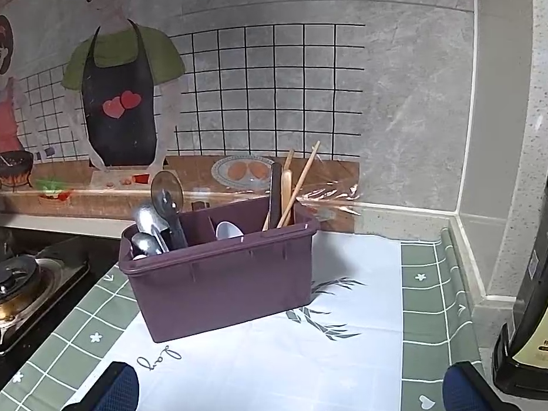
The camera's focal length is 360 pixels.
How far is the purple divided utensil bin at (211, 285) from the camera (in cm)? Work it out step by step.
Physical size: about 18.2 cm
Opposite edges: (131, 287), (311, 243)
Size in pixels = sqrt((311 - 131)^2 + (287 - 243)^2) = 185 px
Depth = focal length * physical size / size in pixels = 360 * 18.2 / 185 = 35.4 cm
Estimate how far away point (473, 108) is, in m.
0.402
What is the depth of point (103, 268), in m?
0.476
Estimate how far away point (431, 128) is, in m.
0.437
